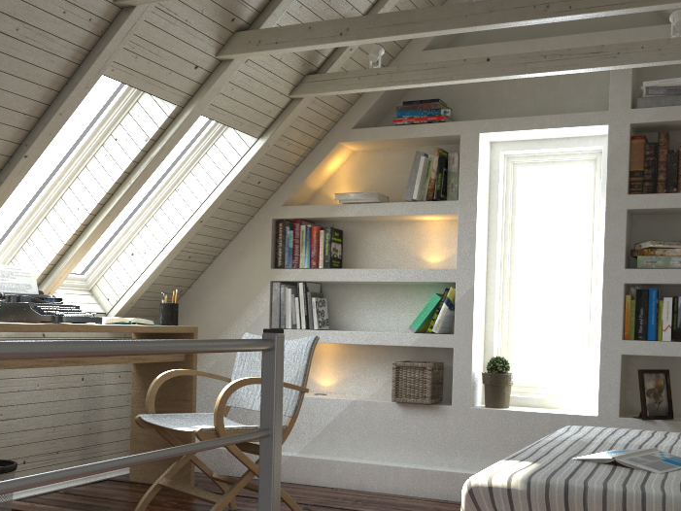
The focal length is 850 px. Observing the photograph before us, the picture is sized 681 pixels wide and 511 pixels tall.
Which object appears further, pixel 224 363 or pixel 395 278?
pixel 224 363

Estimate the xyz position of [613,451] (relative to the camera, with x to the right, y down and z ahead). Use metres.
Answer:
(0.83, 0.59, 2.53)

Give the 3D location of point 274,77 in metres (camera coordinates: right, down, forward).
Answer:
(-0.29, -0.77, 3.85)

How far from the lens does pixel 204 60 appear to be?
346 cm

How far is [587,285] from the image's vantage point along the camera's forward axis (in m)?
4.25

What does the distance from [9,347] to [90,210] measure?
2.76 m

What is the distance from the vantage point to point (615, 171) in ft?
12.8

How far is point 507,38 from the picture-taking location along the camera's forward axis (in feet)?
14.3

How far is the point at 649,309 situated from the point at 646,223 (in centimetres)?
44

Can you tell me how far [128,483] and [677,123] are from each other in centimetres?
314

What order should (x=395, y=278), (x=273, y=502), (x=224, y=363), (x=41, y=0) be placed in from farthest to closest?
(x=224, y=363) → (x=395, y=278) → (x=41, y=0) → (x=273, y=502)

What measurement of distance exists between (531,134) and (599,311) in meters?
0.91

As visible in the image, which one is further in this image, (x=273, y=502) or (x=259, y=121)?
(x=259, y=121)

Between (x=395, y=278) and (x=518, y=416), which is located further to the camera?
(x=395, y=278)

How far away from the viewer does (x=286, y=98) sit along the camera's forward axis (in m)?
4.03

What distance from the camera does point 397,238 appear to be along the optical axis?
453cm

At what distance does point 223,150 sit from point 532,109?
1525mm

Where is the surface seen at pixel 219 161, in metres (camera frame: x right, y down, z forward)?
(-0.58, -0.45, 4.21)

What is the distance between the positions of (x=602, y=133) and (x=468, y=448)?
1627 mm

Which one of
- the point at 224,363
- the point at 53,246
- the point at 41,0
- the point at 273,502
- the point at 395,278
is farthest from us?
the point at 224,363

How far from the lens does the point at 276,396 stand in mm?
1622

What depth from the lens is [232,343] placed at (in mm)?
1497

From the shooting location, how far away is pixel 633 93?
397 cm
